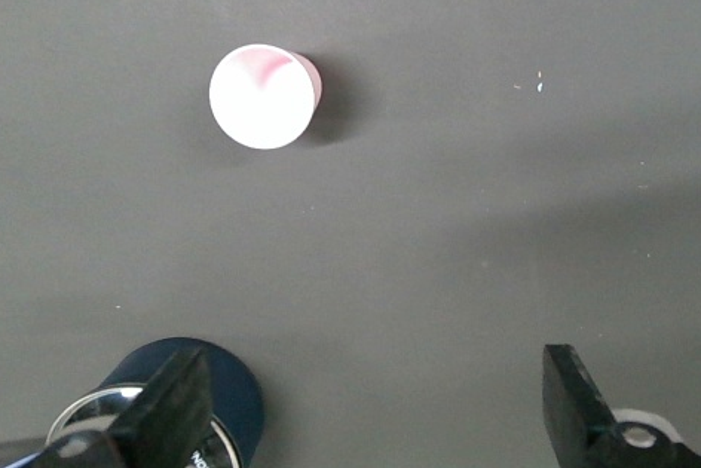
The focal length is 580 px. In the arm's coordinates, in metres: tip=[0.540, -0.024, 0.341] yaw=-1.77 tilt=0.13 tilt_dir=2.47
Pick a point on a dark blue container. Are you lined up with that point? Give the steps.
Dark blue container: at (241, 401)
Going straight down, the gripper lands at: (426, 157)
Error right in the picture ≈ -0.176 m
Error up in the picture ≈ -0.226 m
Picture right, in the arm's axes = (cos(yaw), sin(yaw)) = (cos(-1.77), sin(-1.77)) = (-0.198, -0.980)
Picture up, in the arm's axes = (-sin(yaw), cos(yaw)) = (0.980, -0.198)
Move = error right × picture right + error up × picture up = -0.176 × (-0.198, -0.980) + (-0.226) × (0.980, -0.198) = (-0.187, 0.217) m
Target = tip + move = (0.540, -0.024) + (-0.187, 0.217) = (0.353, 0.193) m
Length of the move = √((-0.187)² + 0.217²) = 0.286 m
Lined up (within 0.02 m)? 0.286 ≥ 0.02, so no
